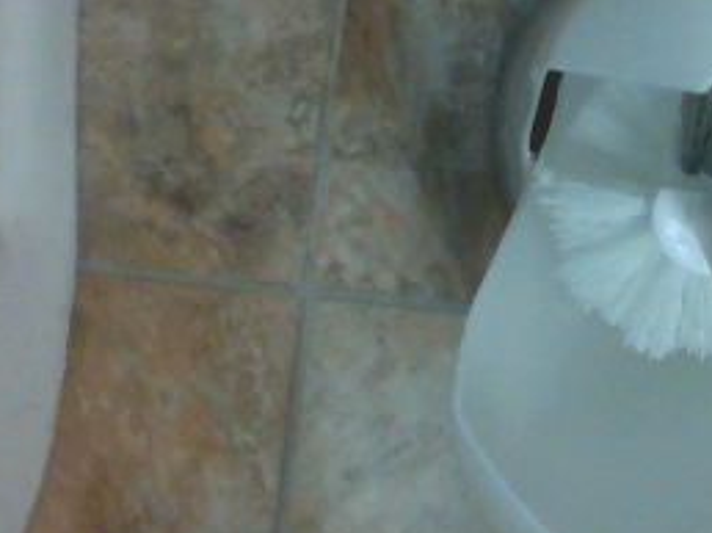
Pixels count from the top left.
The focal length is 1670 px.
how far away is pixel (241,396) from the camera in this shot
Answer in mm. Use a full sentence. In this image, the depth of pixel (241,396) is roughly 558 mm.
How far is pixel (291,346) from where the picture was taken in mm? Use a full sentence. Seen from the camera, pixel (291,346) lies at a depth of 554 mm.
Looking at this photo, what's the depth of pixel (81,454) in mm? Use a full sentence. As far as I can tell, pixel (81,454) is 571 mm from the camera.
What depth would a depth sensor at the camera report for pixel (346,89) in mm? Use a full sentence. Looking through the camera, pixel (346,89) is about 546 mm away.
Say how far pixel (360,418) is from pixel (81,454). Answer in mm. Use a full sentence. Pixel (360,418) and pixel (81,454) sit about 93 mm from each other.
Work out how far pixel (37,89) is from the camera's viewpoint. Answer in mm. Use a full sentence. The depth at pixel (37,89) is 551 mm.
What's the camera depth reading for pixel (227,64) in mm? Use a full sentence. From where the picture was taken, pixel (227,64) is about 555 mm away.
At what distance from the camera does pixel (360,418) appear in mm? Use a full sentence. Pixel (360,418) has a depth from the camera of 551 mm.
